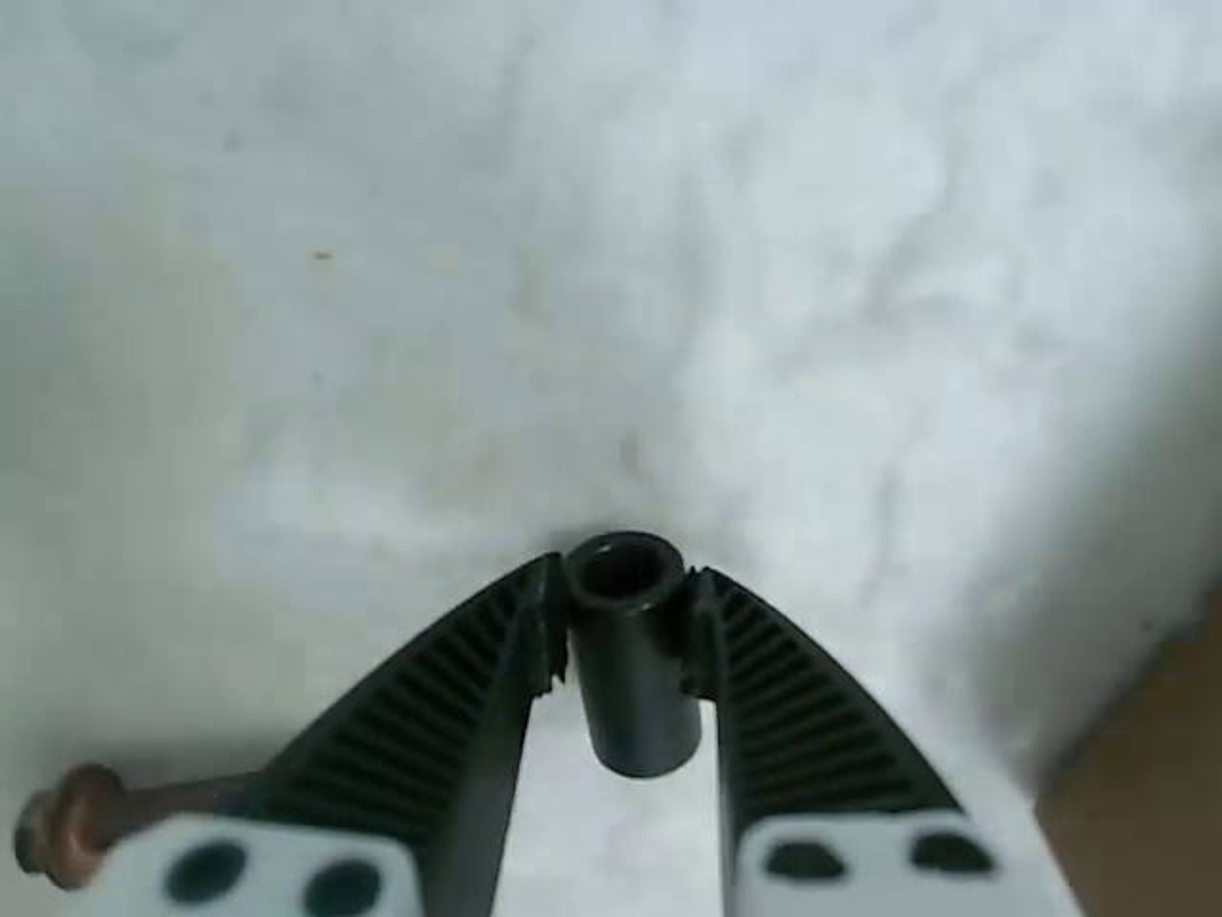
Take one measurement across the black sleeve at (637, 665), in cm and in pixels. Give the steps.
Real span: about 3.7 cm
Edge pixels: (625, 531), (648, 776)
Span in the image = sqrt((648 - 625)^2 + (776 - 531)^2) = 246 px
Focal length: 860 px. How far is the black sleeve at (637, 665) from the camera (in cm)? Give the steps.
Depth = focal length * real span / span in the image = 860 * 3.7 / 246 = 12.9 cm
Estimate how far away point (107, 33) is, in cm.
10.8
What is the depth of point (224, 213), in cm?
11.5
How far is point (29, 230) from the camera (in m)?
0.12
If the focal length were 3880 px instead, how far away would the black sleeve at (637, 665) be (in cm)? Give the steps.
Depth = focal length * real span / span in the image = 3880 * 3.7 / 246 = 58.4 cm
